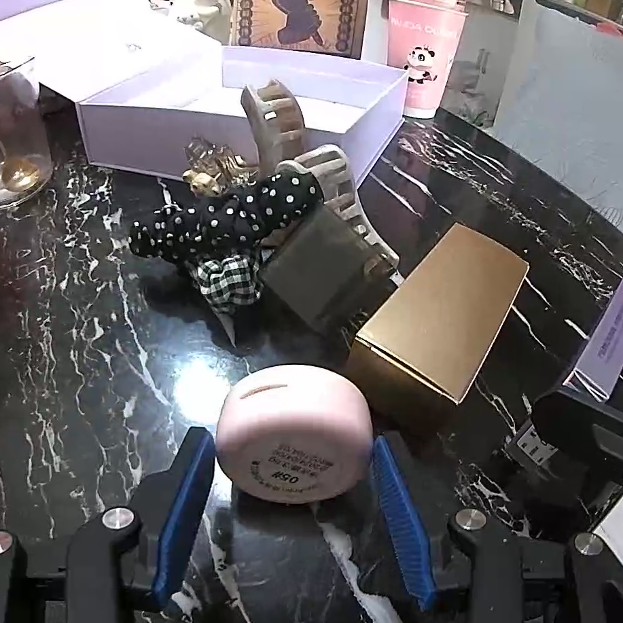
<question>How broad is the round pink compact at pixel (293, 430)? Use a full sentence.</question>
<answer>For the round pink compact at pixel (293, 430), the width is 1.8 inches.</answer>
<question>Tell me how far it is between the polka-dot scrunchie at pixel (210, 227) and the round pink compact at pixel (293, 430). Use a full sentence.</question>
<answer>Between the polka-dot scrunchie at pixel (210, 227) and the round pink compact at pixel (293, 430), the distance is 4.2 inches.</answer>
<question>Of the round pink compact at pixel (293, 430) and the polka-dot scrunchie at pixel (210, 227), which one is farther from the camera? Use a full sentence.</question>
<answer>Comparing the round pink compact at pixel (293, 430) and the polka-dot scrunchie at pixel (210, 227), the more distant object is the polka-dot scrunchie.</answer>
